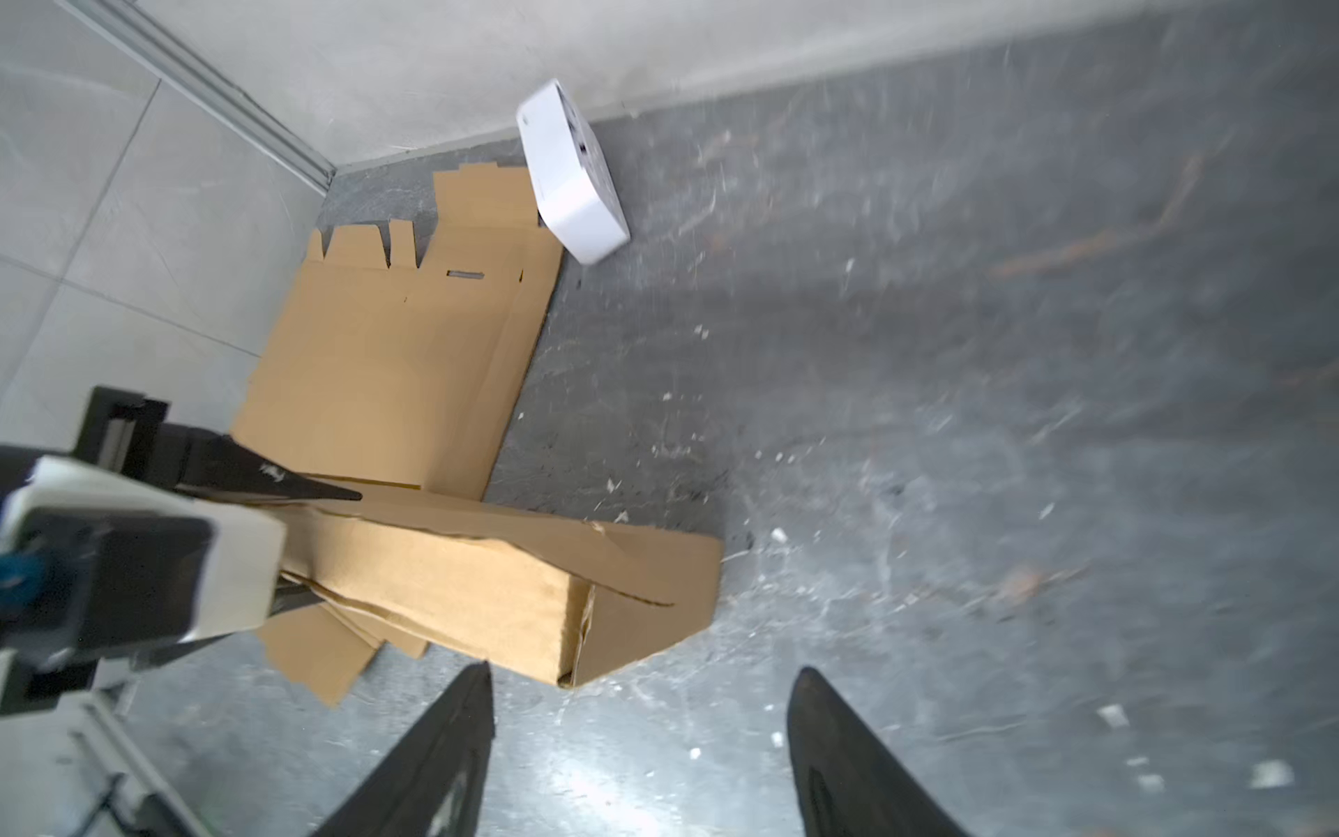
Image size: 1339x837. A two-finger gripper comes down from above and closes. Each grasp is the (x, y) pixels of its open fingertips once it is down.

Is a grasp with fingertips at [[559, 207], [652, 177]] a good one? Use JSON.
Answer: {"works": false, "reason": "finger_hits_object"}

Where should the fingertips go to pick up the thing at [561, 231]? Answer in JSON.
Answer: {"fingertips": [[529, 205], [612, 136]]}

